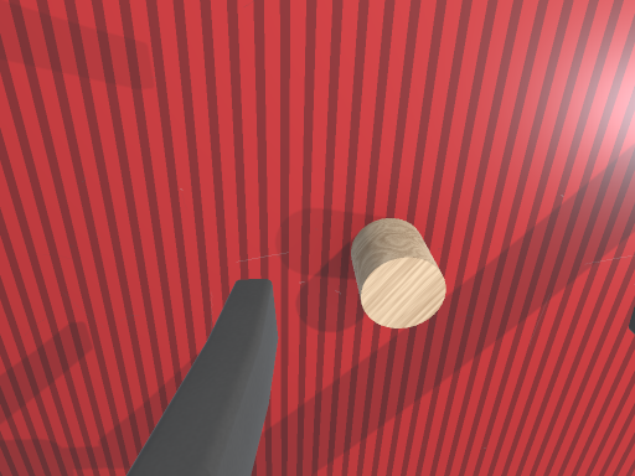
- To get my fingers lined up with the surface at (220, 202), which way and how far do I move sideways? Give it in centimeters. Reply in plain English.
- Around 9.8 cm left.
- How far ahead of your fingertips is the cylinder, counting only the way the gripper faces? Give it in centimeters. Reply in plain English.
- Around 11.9 cm to go.
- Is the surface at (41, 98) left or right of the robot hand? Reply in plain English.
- Going by the photo, left.
